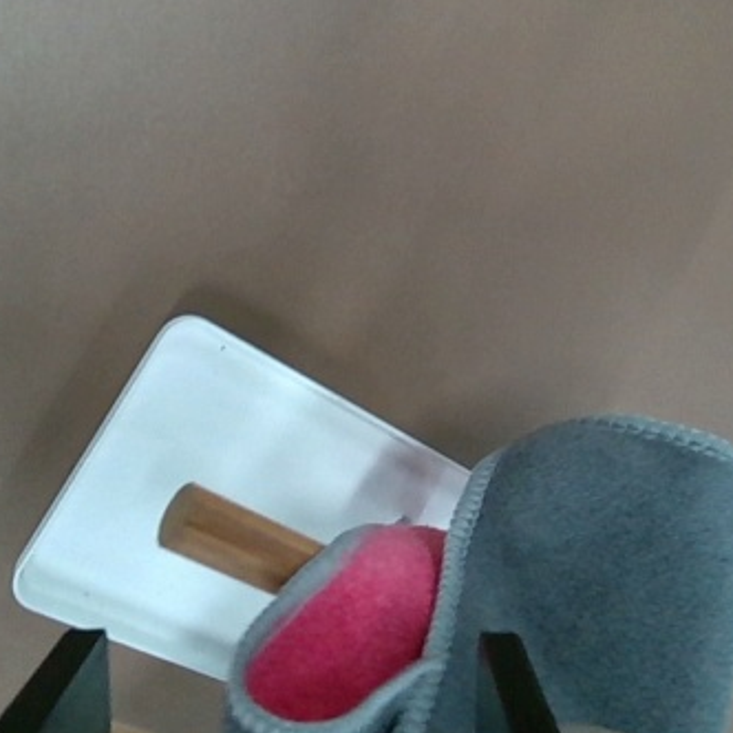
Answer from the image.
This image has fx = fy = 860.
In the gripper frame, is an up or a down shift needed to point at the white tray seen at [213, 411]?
Move up.

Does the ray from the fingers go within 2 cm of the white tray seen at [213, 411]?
nope

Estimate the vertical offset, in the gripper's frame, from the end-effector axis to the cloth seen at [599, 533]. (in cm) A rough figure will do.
About 2 cm up.

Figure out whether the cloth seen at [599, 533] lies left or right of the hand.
Easy: right.

